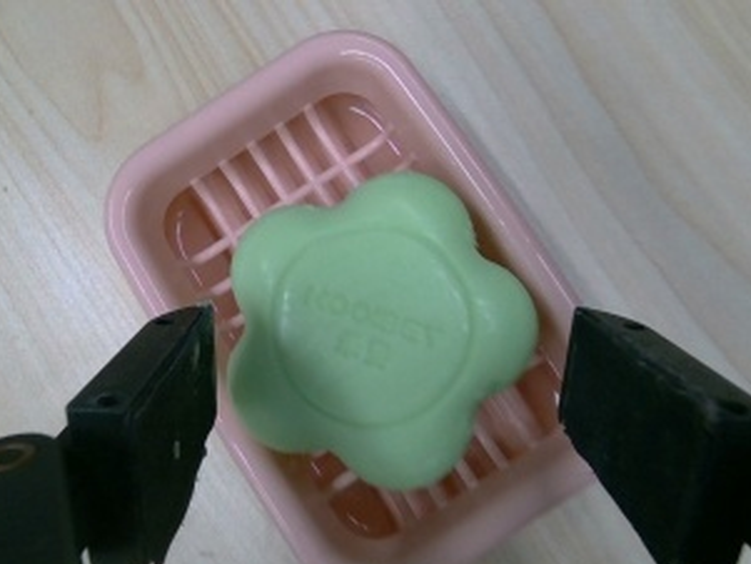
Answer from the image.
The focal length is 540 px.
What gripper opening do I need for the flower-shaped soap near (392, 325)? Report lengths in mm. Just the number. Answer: 58
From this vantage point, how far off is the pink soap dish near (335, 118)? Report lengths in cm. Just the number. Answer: 13.8
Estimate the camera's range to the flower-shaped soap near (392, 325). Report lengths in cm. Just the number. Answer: 10.4
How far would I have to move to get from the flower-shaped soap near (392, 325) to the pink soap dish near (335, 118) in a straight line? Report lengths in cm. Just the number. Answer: 6.3
